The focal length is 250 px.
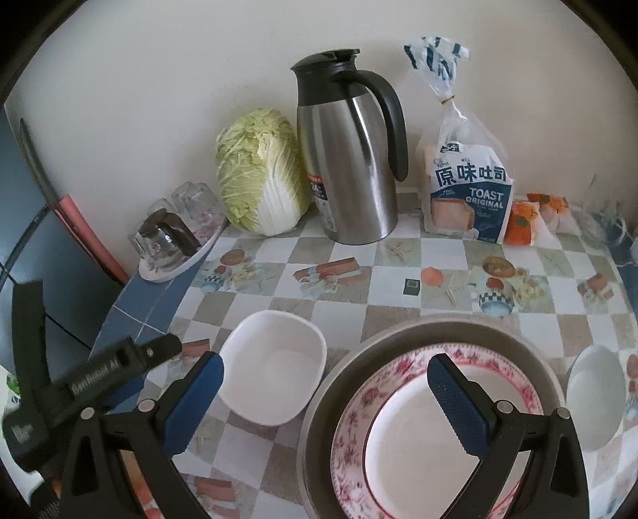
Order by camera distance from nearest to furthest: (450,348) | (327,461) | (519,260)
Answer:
(327,461), (450,348), (519,260)

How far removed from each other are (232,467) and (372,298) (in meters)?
0.27

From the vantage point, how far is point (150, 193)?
1.951 feet

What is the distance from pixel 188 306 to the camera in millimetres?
372

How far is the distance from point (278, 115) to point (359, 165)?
0.15 m

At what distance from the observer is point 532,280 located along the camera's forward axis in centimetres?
24.6

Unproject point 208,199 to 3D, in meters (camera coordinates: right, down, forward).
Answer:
(-0.257, -0.184, 0.485)

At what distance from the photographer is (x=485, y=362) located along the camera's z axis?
0.561 feet

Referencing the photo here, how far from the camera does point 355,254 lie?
1.162ft

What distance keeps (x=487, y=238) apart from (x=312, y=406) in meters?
0.32

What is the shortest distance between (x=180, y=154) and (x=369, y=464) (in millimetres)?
677

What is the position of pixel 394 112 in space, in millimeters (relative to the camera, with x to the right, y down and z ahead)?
(69, -164, 190)

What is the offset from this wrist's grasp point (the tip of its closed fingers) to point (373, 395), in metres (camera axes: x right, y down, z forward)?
(0.041, 0.059, 0.057)

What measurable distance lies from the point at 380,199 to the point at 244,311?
0.814 ft

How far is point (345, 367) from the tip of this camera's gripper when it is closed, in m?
0.08

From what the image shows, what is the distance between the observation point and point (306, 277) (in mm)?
347

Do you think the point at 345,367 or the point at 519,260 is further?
the point at 519,260

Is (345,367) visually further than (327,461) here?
Yes

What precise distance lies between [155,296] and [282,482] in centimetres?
42.0

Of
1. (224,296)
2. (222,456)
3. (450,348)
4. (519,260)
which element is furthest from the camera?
(224,296)

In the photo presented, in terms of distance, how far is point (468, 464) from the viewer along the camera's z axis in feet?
0.45

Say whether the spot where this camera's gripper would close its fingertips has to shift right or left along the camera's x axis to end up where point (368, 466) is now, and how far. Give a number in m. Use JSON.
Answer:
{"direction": "right", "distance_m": 0.026}

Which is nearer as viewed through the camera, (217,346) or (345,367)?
(345,367)

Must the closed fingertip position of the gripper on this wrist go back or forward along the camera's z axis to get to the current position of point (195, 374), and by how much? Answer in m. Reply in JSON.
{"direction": "back", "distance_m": 0.045}

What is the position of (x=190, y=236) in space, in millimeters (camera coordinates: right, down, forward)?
(-256, -87, 415)

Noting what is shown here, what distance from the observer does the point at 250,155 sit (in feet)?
0.94

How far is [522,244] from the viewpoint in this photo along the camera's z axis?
0.28 metres
